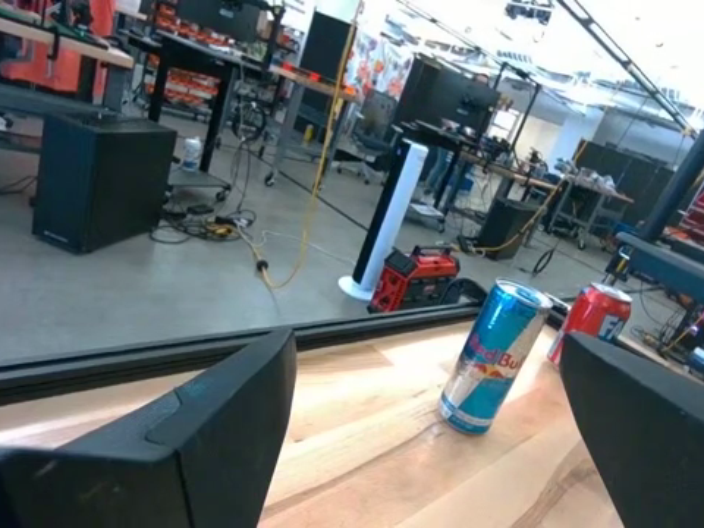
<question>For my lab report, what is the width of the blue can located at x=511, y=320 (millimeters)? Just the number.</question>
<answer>48</answer>
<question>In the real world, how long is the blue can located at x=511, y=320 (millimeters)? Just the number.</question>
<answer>138</answer>
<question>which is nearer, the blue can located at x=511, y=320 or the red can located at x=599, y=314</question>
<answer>blue can</answer>
